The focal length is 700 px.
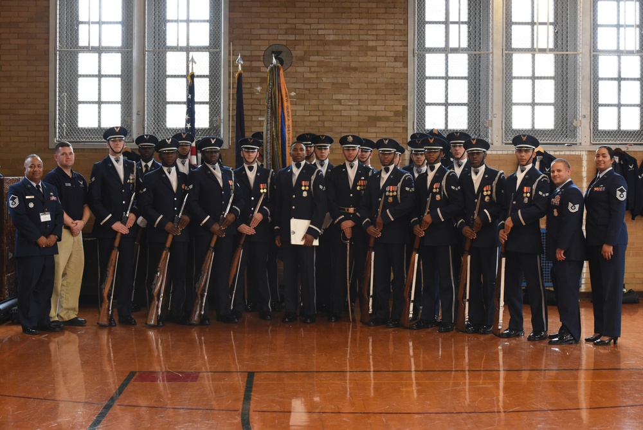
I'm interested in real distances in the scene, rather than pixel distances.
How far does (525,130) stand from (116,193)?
17.5ft

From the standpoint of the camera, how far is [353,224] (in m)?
6.52

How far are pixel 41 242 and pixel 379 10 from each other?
16.7 feet

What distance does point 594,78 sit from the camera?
9.09m

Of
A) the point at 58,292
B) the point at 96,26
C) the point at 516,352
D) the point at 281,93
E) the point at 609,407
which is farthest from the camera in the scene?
the point at 96,26

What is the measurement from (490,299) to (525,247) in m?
0.62

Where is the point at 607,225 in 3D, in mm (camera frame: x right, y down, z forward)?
(2274, 84, 5578)

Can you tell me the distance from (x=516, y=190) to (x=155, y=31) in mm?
5390

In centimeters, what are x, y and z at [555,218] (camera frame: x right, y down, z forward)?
(192, 3, 575)

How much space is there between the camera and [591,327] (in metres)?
6.58

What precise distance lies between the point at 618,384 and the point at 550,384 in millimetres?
442

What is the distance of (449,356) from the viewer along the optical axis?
524 centimetres

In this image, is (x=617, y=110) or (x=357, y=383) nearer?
(x=357, y=383)

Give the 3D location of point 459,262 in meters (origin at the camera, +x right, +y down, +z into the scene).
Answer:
(1.25, 0.43, 6.34)

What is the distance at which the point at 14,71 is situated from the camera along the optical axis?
8773 millimetres

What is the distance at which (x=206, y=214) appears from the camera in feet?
21.1

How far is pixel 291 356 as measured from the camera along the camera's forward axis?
520 centimetres

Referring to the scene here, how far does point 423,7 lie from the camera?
9086 mm

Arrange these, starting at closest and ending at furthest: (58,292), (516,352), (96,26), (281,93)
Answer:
(516,352) < (58,292) < (281,93) < (96,26)

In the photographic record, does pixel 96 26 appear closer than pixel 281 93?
No

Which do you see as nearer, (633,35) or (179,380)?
(179,380)

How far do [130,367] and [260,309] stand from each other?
82.9 inches

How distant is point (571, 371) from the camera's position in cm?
480
